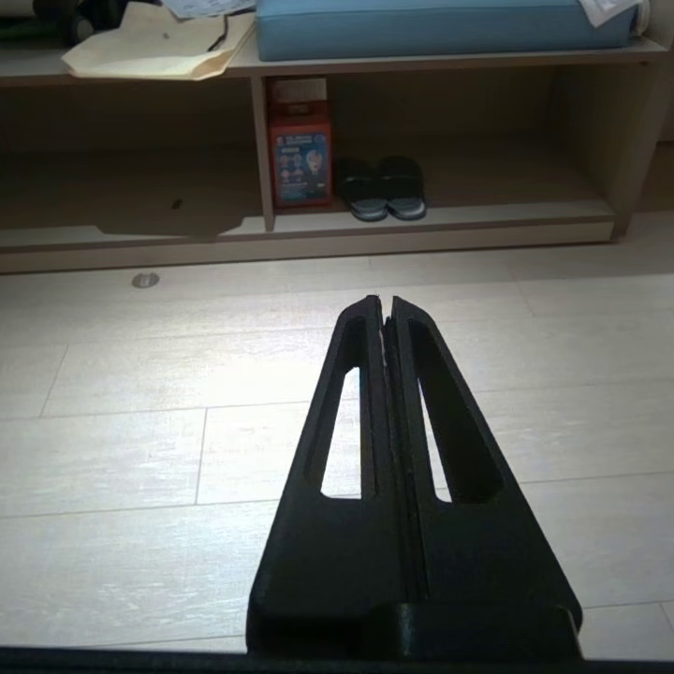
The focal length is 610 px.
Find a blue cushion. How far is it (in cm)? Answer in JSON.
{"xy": [310, 29], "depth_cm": 111.0}
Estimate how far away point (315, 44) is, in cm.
112.6
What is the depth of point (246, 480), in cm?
94.0
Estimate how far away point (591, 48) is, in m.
1.167
